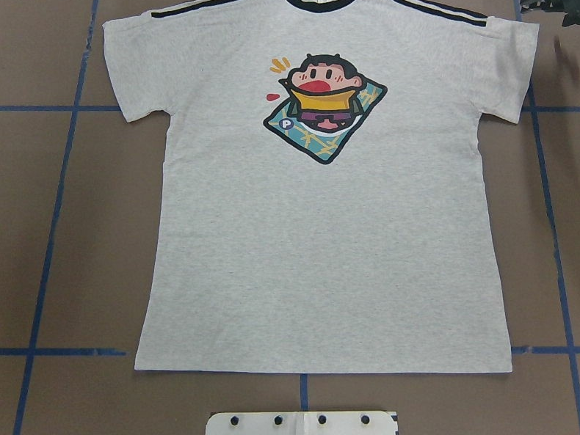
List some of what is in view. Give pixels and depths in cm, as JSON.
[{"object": "white mounting plate", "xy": [260, 422], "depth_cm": 70.8}]
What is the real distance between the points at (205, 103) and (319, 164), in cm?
23.2
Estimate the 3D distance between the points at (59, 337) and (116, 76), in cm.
44.3
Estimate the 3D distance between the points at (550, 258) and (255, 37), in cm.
63.2
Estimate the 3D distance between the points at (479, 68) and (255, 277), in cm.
53.9
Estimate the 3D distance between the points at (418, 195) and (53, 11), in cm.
76.0
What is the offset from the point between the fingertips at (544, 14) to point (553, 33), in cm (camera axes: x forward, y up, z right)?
4.0, -2.4, 3.4
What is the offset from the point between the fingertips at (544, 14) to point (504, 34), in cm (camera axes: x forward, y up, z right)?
3.1, -2.7, -6.0
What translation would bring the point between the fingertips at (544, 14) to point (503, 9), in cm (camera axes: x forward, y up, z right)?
5.9, 2.8, -5.3
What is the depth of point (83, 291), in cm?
78.8
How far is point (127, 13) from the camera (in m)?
0.965
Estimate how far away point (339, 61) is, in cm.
93.3
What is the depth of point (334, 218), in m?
0.828
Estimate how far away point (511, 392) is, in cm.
73.8
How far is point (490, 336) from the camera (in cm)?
76.5
